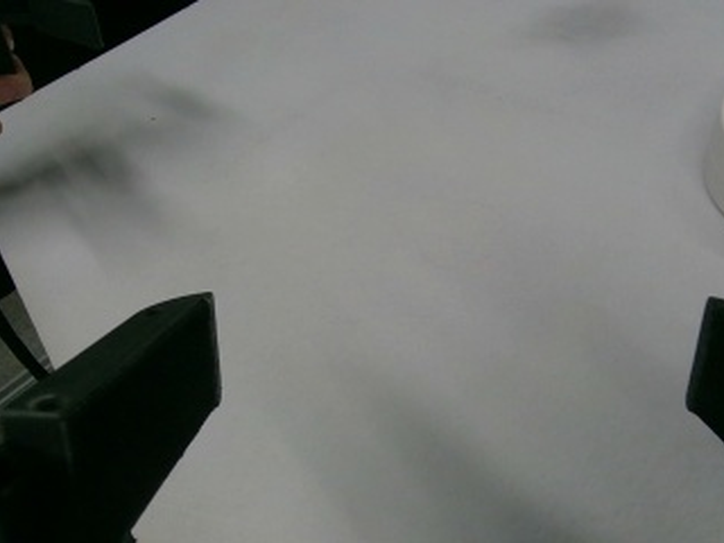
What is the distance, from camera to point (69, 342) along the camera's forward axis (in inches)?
10.18

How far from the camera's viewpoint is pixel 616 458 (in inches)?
5.63

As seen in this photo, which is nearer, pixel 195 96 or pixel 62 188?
pixel 62 188

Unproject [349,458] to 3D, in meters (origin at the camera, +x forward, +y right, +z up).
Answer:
(0.173, -0.004, -0.065)

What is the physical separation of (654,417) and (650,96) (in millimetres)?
167

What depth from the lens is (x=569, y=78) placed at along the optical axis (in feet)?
0.858

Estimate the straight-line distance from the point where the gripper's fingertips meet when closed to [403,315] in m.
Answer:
0.092

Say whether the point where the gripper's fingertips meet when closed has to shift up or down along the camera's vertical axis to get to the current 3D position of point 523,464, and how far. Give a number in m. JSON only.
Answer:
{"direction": "down", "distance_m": 0.055}

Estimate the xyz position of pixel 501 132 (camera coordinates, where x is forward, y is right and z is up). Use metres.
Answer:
(0.252, 0.073, 0.073)

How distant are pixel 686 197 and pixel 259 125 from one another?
10.13 inches

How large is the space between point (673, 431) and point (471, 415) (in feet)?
0.204

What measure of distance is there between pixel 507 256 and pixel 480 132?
0.287ft

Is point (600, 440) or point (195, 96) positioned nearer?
point (600, 440)

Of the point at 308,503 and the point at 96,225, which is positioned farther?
the point at 96,225

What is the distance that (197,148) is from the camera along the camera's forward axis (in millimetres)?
342

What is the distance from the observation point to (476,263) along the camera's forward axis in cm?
20.6

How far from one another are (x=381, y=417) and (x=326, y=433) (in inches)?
0.83

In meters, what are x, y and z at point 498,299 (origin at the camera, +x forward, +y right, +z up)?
(0.191, 0.054, -0.011)

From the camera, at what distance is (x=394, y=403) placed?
0.589 ft

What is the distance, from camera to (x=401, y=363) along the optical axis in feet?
0.620

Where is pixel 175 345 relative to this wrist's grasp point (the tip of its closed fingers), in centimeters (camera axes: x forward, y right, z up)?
(-4.1, -4.4, -0.4)

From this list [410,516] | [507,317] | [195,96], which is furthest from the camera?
[195,96]

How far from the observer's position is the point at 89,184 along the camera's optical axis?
0.358 metres

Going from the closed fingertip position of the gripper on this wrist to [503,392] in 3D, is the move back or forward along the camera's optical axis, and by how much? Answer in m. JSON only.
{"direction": "forward", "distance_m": 0.057}

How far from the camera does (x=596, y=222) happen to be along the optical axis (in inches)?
7.78

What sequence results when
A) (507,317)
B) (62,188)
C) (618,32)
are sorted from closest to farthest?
(507,317)
(618,32)
(62,188)

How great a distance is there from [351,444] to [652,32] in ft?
0.894
